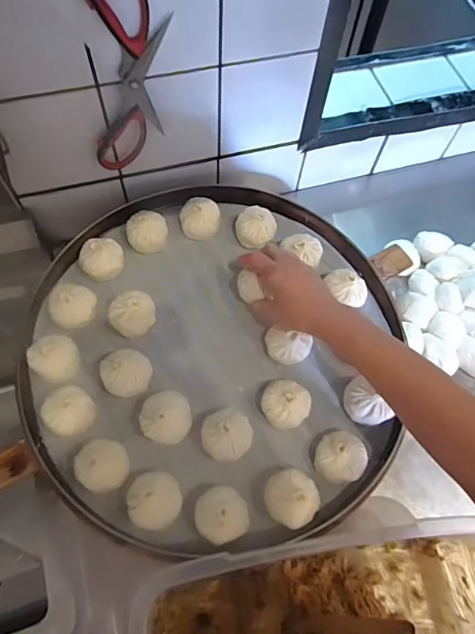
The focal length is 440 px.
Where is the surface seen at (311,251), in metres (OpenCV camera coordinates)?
(0.103, -0.092, 0.619)

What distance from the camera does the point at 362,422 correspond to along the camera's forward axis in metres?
0.547

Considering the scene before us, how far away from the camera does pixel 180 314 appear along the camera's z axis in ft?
2.064

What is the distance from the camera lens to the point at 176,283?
2.124 feet

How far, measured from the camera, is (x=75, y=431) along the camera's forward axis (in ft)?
1.706

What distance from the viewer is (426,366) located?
1.380 ft

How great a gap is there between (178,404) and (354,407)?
0.699ft

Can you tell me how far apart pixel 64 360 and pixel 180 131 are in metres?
0.374

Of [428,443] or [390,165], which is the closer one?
[428,443]

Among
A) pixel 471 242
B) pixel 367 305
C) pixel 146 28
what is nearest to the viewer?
pixel 146 28

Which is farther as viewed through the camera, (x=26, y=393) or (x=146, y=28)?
(x=26, y=393)

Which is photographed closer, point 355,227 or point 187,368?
point 187,368

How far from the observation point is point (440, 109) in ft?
2.420

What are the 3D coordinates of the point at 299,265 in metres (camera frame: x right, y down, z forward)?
(0.075, -0.062, 0.535)

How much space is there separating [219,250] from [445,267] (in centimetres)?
36.4

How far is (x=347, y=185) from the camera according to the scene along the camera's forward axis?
0.827m

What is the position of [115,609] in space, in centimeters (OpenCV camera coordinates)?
(-14.7, 35.2, 53.3)

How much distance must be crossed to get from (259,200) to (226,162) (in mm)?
97

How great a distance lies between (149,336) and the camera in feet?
2.014

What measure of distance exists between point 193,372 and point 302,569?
271 mm

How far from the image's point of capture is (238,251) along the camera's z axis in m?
0.668

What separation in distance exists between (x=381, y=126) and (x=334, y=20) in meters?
0.220

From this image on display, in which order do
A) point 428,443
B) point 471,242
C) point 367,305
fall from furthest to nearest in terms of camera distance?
point 471,242 → point 367,305 → point 428,443
